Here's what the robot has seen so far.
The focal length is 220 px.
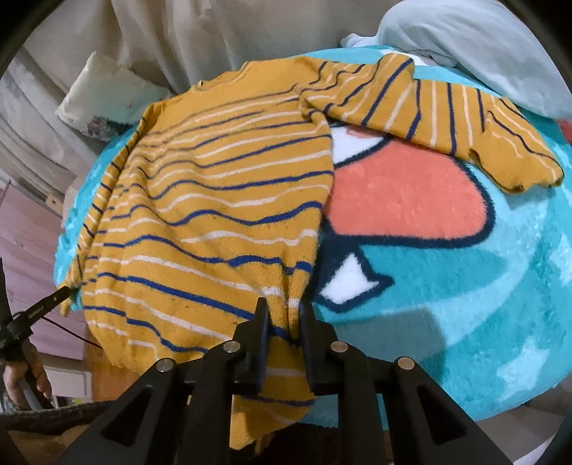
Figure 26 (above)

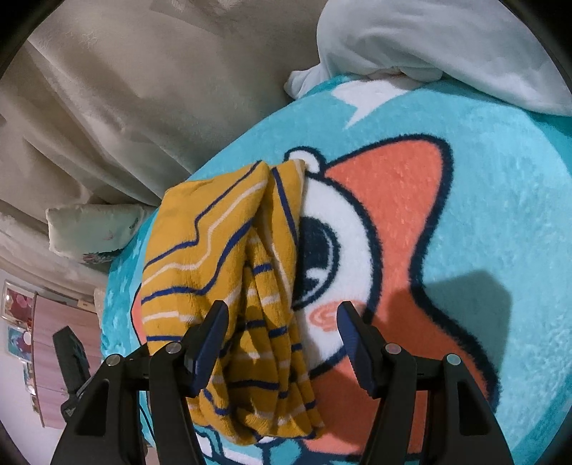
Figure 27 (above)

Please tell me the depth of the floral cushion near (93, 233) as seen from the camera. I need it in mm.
372mm
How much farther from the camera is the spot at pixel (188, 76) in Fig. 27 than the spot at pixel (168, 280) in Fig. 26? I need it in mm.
78mm
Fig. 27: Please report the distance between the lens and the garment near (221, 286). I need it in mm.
134mm
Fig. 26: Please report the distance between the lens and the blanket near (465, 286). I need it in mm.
100mm
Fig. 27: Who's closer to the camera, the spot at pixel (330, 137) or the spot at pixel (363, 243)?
the spot at pixel (363, 243)
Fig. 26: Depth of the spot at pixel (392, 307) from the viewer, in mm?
114mm
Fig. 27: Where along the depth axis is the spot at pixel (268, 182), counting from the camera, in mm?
179mm
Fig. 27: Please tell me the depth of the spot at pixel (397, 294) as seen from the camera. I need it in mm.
121mm
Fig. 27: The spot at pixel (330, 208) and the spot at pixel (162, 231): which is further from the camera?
the spot at pixel (162, 231)
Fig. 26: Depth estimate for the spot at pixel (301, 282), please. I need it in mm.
124mm
